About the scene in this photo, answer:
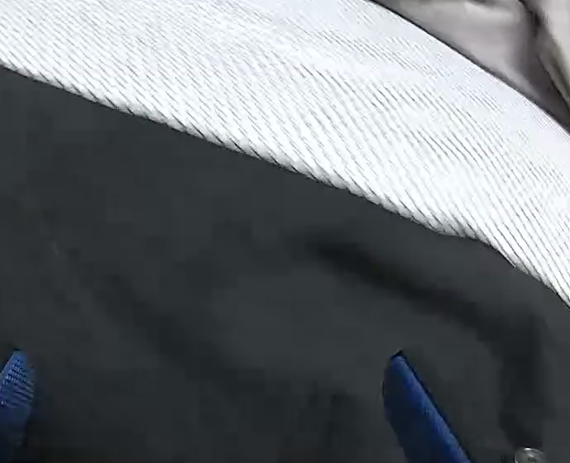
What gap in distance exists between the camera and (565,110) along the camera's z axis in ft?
1.505

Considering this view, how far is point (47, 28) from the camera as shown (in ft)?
0.856

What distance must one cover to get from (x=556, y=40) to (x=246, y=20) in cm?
30.7

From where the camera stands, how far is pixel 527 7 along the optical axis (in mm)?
442

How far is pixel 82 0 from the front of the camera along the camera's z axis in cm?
29.5

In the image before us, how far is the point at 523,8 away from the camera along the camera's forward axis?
44.4 centimetres

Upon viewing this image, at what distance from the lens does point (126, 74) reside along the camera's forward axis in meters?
0.259

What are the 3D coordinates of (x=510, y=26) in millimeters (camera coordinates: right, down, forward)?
(238, -202, 450)

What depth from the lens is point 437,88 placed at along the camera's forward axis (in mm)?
388

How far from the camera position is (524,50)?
45.4cm

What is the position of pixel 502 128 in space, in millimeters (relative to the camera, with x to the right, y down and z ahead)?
(183, -82, 386)

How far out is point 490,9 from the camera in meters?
0.449

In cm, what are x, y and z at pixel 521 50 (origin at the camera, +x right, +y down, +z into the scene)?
(25.0, -17.9, 45.5)
